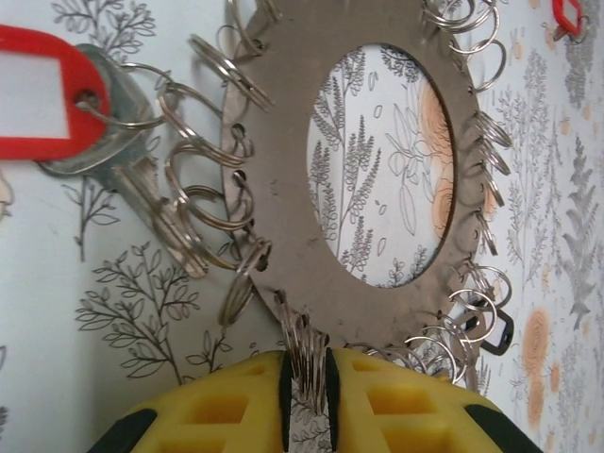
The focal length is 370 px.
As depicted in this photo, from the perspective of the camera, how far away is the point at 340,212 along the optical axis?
0.391 feet

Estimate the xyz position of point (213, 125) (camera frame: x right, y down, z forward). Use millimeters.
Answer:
(-22, -25, 90)

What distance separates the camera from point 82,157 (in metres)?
0.072

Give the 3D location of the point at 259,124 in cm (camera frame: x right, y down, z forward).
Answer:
(-1.2, -2.7, 9.7)

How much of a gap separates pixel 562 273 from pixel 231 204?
280 mm

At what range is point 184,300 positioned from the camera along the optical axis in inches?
3.42

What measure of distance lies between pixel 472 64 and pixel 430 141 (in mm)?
53

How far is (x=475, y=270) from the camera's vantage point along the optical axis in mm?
175

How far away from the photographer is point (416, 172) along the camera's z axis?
0.477 ft

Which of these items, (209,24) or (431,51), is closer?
(209,24)

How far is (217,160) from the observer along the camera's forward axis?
0.089 meters

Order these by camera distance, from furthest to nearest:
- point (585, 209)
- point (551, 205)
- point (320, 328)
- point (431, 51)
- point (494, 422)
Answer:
point (585, 209) > point (551, 205) > point (431, 51) > point (320, 328) > point (494, 422)

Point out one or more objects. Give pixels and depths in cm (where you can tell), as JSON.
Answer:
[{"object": "red-tagged key", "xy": [42, 94], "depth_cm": 6.5}, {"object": "keyring", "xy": [377, 274]}]

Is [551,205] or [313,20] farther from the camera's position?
[551,205]

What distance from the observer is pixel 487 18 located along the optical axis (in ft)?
0.576

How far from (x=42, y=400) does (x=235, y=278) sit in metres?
0.045

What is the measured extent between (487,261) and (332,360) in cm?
13.9

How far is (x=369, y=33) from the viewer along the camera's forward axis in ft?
0.406
